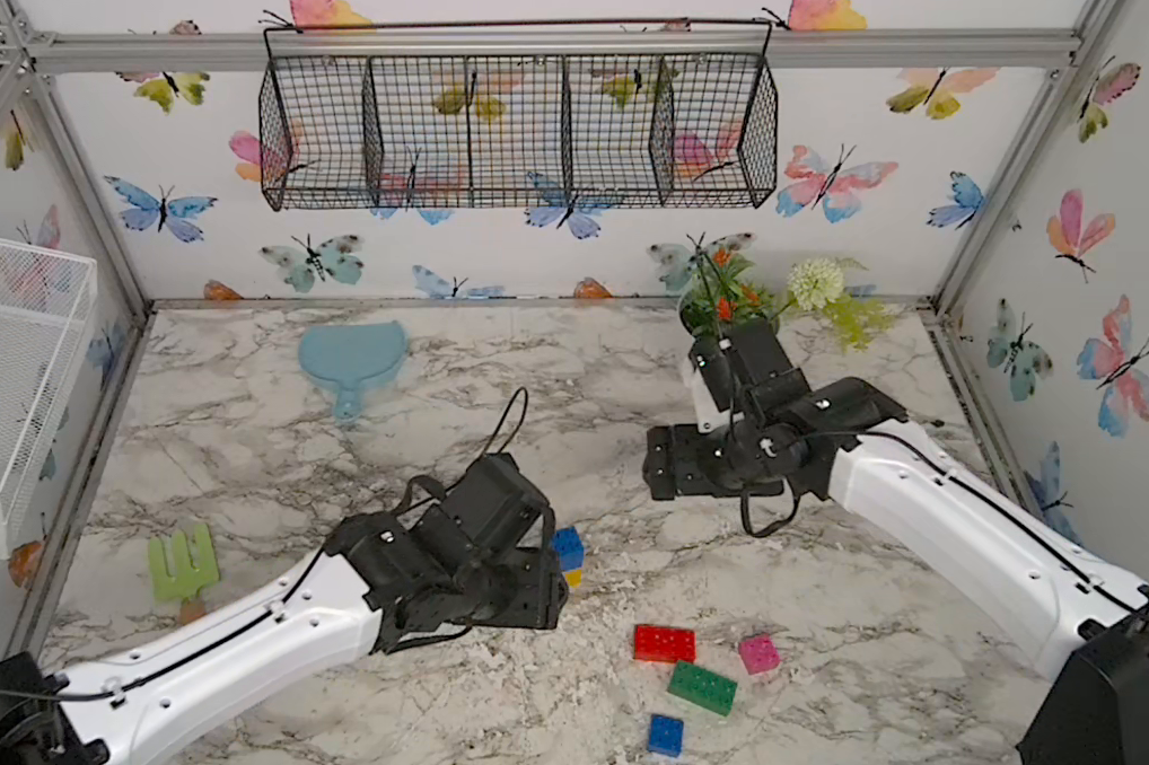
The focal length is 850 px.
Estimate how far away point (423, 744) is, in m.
0.850
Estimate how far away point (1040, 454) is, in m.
1.071
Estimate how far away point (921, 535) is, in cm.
53.5
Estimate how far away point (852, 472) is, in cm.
56.6
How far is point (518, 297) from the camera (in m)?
1.285
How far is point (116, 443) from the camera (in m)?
1.084
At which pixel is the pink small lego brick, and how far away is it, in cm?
(760, 653), 88.6 cm
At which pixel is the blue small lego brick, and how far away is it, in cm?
(665, 736), 83.7 cm
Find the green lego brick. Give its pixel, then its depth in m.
(711, 692), 0.864 m
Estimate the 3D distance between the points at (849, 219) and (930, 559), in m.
0.753
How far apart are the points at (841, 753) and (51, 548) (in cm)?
92.6
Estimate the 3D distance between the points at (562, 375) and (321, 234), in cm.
39.2
